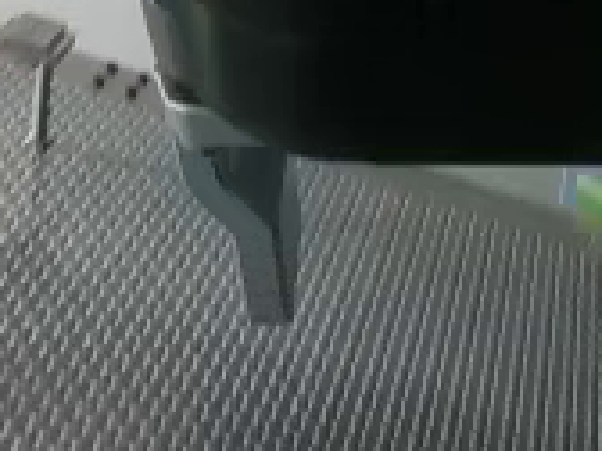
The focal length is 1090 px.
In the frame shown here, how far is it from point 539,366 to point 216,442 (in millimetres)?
257

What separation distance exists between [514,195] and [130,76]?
1.190 ft

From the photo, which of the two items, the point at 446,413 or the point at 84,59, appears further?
the point at 84,59

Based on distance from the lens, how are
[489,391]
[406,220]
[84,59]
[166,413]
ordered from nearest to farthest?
[166,413]
[489,391]
[406,220]
[84,59]

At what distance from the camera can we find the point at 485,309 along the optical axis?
2.729 ft

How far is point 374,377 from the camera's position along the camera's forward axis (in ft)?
2.441

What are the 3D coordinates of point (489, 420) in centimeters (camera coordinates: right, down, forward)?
(12.8, 13.4, 73.5)

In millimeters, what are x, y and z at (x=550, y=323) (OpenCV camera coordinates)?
(194, 77, 835)

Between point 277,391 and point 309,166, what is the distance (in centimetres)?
27.9

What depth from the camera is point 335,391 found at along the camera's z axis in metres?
0.726

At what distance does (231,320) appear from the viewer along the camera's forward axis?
76.1cm

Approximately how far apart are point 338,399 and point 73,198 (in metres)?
0.264

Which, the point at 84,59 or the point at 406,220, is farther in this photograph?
the point at 84,59

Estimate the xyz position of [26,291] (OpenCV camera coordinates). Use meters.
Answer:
(-0.181, 0.044, 0.745)

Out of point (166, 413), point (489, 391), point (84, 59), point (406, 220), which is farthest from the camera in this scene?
point (84, 59)

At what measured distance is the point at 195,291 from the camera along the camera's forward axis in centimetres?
77.9

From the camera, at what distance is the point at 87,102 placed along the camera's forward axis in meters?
0.948

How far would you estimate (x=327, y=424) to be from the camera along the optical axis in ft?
2.298

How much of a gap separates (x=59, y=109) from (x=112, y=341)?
27.9 cm

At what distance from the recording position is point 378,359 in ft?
2.494

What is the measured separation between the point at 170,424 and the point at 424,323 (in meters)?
0.218

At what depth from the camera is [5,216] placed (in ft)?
2.632

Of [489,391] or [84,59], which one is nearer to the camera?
[489,391]
